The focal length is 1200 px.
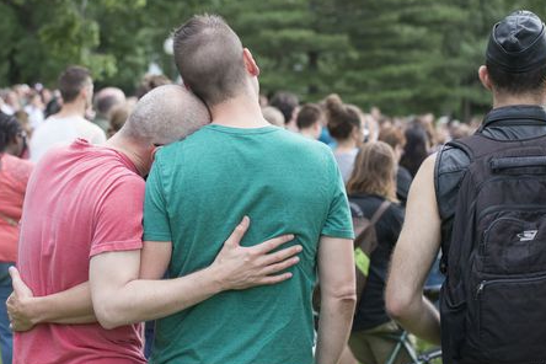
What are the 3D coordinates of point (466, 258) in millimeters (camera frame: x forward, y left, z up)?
(3478, -556, -220)

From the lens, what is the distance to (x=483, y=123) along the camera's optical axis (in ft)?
12.0

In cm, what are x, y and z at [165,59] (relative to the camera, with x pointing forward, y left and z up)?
(4282, 386, 439)

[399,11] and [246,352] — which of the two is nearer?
[246,352]

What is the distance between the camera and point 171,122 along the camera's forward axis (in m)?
3.53

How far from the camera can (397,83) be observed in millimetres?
46173

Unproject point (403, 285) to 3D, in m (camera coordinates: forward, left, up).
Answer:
(3.66, -0.40, -0.31)

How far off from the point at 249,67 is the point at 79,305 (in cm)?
87

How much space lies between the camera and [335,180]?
11.4ft

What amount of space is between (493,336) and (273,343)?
2.05 ft

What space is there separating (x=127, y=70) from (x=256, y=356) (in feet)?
113

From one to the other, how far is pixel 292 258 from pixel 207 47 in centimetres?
65

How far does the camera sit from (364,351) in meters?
7.44

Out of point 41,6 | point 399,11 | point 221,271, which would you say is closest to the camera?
point 221,271

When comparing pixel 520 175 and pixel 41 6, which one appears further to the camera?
pixel 41 6

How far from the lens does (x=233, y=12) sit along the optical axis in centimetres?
4413

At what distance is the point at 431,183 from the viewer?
3.61 metres

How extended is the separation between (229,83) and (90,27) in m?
18.6

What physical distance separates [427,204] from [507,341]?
1.54 ft

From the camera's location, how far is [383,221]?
7.06m

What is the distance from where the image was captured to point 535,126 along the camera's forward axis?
3593 millimetres

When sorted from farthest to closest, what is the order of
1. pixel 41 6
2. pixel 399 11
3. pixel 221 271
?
pixel 399 11 → pixel 41 6 → pixel 221 271
